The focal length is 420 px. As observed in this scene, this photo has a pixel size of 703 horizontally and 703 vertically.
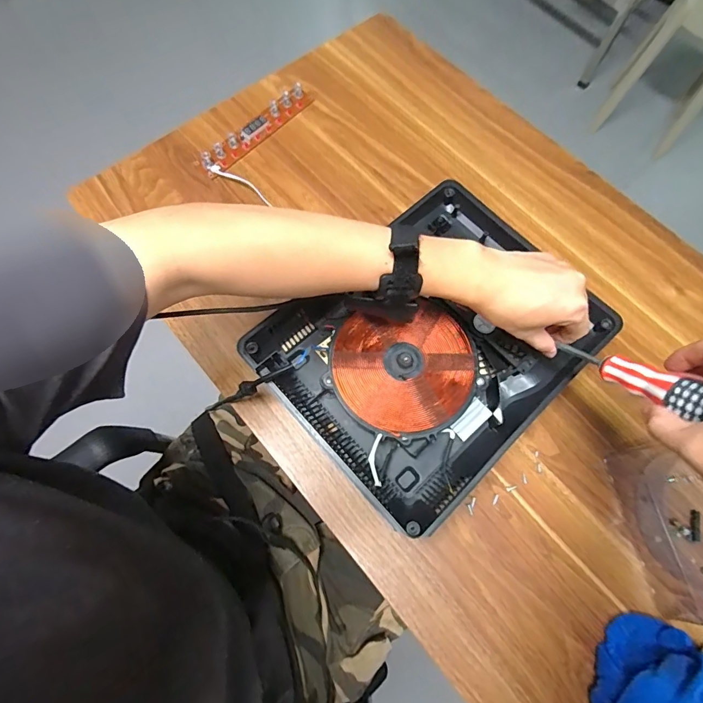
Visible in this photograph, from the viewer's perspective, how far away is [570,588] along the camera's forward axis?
426 millimetres

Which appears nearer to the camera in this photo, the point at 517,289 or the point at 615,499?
the point at 517,289

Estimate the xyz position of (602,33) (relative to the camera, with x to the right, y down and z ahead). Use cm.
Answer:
(100.9, -127.8, 164.9)

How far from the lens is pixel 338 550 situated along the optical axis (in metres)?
0.591

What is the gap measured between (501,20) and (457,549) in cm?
218.1

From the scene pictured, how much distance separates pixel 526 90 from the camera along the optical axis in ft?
5.960

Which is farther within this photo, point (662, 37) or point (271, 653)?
point (662, 37)

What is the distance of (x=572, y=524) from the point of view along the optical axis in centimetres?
44.7

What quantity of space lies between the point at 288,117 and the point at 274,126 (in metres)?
0.028

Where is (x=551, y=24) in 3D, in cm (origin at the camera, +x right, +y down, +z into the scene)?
(83.8, -136.6, 171.8)

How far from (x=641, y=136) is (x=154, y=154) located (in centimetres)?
182.9

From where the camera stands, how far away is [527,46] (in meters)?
1.768

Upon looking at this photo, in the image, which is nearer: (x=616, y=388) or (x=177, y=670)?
(x=177, y=670)

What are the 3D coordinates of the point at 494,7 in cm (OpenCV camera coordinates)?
(61.6, -148.6, 177.6)

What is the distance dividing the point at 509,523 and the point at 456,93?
24.06 inches

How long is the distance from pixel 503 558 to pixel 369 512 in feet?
0.478

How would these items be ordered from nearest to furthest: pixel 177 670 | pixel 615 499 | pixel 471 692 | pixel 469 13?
pixel 177 670
pixel 471 692
pixel 615 499
pixel 469 13

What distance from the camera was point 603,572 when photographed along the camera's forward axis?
0.431 m

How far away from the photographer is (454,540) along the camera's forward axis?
435 mm

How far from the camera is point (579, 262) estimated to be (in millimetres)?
559

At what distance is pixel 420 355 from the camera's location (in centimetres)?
45.0

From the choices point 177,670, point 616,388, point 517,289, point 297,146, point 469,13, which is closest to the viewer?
point 177,670

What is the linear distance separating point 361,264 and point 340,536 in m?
0.287
